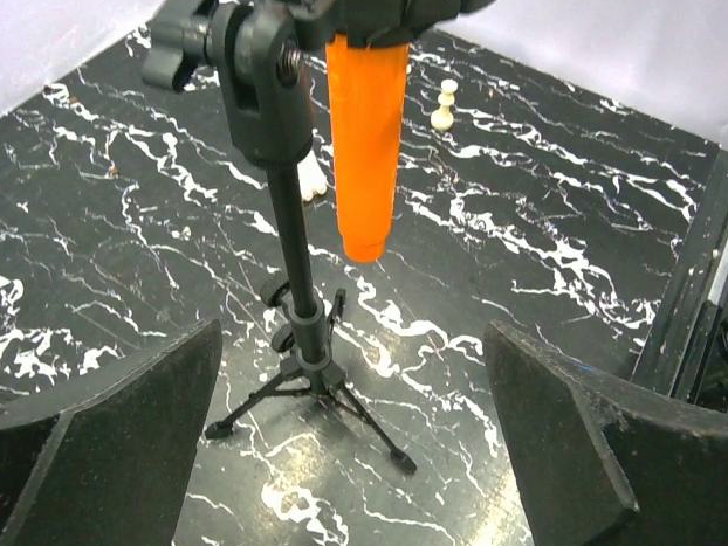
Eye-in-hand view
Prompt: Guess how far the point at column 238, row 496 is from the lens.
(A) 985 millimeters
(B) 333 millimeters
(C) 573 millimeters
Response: B

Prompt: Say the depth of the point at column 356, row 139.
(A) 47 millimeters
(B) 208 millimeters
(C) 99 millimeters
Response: B

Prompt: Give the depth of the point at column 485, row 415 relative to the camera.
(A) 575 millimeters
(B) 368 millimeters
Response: B

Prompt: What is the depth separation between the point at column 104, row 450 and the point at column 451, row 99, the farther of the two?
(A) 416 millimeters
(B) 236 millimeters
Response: A

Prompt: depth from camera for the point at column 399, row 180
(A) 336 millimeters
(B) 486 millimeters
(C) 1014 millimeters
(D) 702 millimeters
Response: B

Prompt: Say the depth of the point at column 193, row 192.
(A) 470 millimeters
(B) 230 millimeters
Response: A

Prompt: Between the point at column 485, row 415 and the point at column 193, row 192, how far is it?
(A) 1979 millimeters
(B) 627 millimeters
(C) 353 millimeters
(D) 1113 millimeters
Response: C

